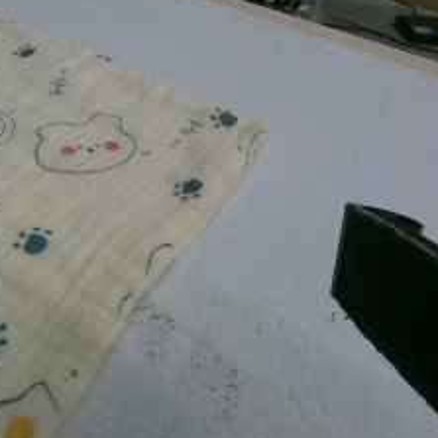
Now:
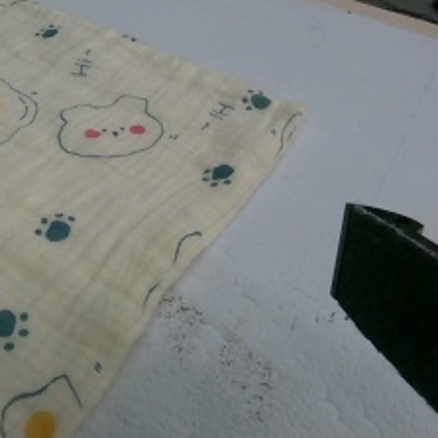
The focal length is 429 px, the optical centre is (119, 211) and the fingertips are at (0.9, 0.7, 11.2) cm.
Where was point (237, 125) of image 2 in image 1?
[206, 141]
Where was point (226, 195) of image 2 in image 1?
[195, 208]
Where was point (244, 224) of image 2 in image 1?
[212, 236]
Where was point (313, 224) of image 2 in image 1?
[276, 235]
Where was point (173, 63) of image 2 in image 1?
[146, 82]
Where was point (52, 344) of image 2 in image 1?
[30, 353]
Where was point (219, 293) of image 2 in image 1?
[188, 301]
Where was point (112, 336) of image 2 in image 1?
[88, 344]
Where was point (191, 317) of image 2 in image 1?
[163, 324]
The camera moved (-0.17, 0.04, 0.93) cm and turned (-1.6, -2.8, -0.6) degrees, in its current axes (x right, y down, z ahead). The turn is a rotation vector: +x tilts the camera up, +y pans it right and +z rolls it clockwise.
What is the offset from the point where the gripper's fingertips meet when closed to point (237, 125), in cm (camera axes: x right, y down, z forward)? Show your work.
In image 1: (206, 141)
Lens distortion: small
Without the rotation = (206, 141) rotated by (1.6, 2.8, 0.6) degrees = (229, 129)
Shift in x = 229 - 237 = -8 px, too small to triangulate
Depth by eye ≈ 23.0 cm
Right of the camera = (x - centre x) * depth / focal length = (237 - 119) * 23.0 / 429 = 6.3 cm
Down from the camera = (y - centre y) * depth / focal length = (125 - 211) * 23.0 / 429 = -4.6 cm
Offset = (right, down, depth) - fingertips = (6.3, -4.6, 23.0) - (0.9, 0.7, 11.2) = (5.4, -5.3, 11.8) cm
If I closed now, would that point be between the fingertips? no
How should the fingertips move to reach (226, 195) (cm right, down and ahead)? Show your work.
In image 1: (195, 208)
Lens distortion: small
Without the rotation = (195, 208) rotated by (1.6, 2.8, 0.6) degrees = (217, 197)
Shift in x = 217 - 226 = -9 px, too small to triangulate
Depth by eye ≈ 19.7 cm
Right of the camera = (x - centre x) * depth / focal length = (226 - 119) * 19.7 / 429 = 4.9 cm
Down from the camera = (y - centre y) * depth / focal length = (195 - 211) * 19.7 / 429 = -0.7 cm
Offset = (right, down, depth) - fingertips = (4.9, -0.7, 19.7) - (0.9, 0.7, 11.2) = (4.0, -1.4, 8.5) cm
If I closed now, would that point be between the fingertips? no
